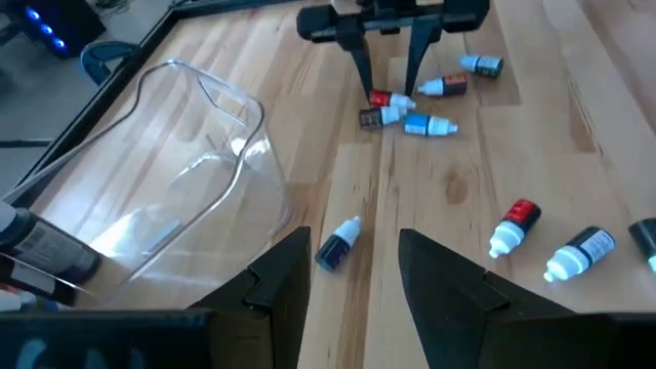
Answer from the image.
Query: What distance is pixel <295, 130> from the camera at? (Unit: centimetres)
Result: 36.9 centimetres
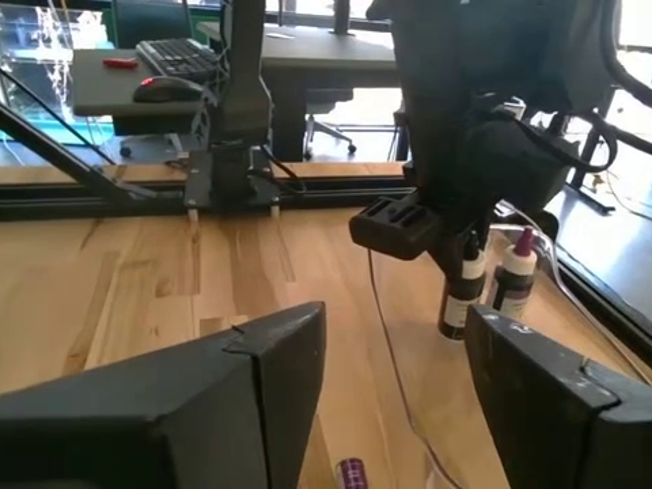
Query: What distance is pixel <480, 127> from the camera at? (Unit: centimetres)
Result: 27.4 centimetres
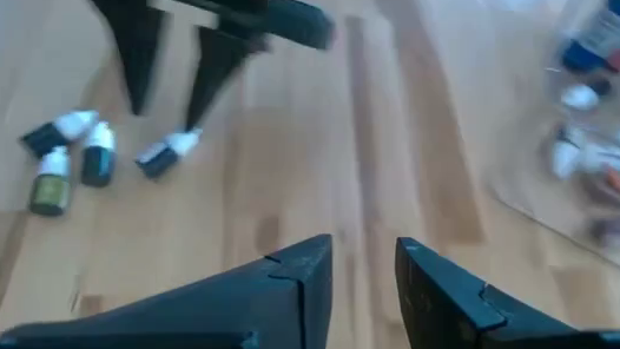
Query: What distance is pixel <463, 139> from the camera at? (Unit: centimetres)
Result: 30.6 centimetres
